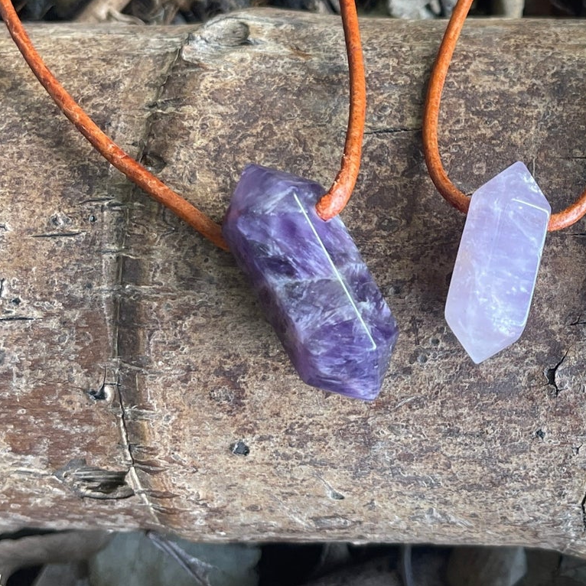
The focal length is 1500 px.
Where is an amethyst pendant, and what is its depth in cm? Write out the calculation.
Pixel: (310, 283)
Edges: (245, 168), (376, 396)
Apparent span = √((376 - 245)² + (396 - 168)²) = 263 px
Real span ≈ 3.3 cm
Depth = focal length × real span / apparent span = 1500 × 3.3 / 263 = 18.8 cm
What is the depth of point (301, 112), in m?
0.203
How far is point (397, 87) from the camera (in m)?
0.206
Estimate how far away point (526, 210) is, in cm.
19.2
